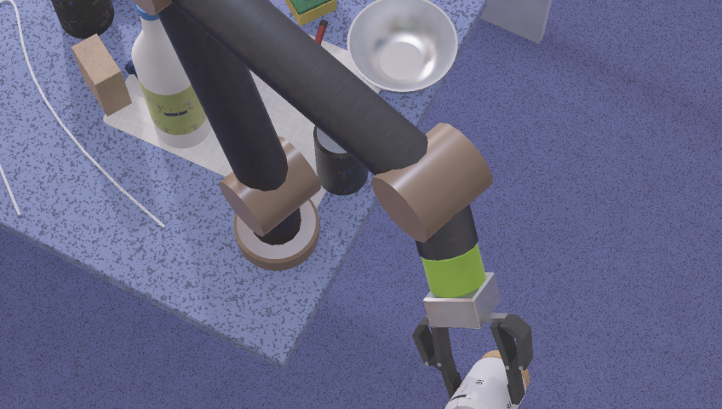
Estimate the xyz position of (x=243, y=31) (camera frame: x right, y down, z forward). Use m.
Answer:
(-0.110, -0.163, 1.300)

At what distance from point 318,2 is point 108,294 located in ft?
2.52

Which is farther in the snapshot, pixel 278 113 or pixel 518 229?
pixel 518 229

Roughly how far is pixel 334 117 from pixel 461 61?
124.4 centimetres

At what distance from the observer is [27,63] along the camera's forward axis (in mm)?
1835

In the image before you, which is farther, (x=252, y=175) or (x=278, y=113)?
(x=278, y=113)

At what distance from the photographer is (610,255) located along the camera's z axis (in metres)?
2.38

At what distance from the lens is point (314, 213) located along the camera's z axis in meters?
1.71

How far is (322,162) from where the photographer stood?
66.35 inches

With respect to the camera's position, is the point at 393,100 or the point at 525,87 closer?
the point at 393,100

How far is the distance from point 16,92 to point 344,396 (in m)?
0.78

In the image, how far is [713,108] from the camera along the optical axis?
2.48 m

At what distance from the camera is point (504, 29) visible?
2.55 m

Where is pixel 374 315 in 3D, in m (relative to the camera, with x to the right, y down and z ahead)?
(0.022, 0.188, 2.337)

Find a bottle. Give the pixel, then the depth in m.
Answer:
[167, 87], 1.632 m

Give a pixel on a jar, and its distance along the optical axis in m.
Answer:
(486, 386), 1.416 m

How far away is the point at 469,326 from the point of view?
1377 millimetres

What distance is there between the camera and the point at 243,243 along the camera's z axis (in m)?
1.70

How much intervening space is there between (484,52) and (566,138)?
225mm
